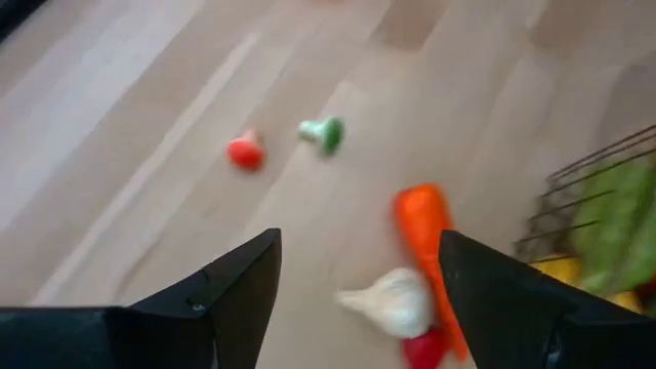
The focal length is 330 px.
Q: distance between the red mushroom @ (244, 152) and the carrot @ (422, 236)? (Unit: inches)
~5.7 in
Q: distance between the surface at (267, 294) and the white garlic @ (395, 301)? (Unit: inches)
~6.1 in
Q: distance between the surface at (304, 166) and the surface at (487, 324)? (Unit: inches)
~8.1 in
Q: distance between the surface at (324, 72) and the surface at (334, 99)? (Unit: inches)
~1.1 in
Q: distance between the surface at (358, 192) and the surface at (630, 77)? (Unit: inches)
~13.1 in
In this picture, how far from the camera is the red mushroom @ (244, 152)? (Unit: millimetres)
~243 mm
